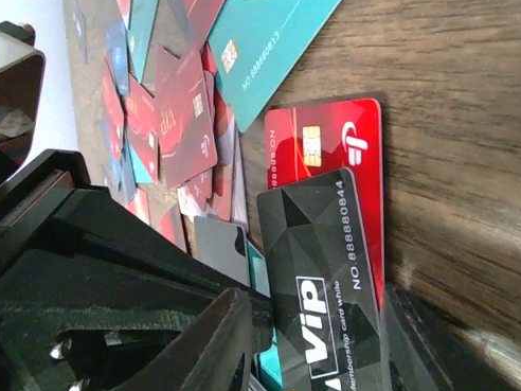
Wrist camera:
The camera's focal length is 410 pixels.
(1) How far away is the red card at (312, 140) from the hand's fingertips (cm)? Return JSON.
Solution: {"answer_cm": 4.5}
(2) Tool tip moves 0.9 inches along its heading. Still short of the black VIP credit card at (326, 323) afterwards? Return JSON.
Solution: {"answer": false}
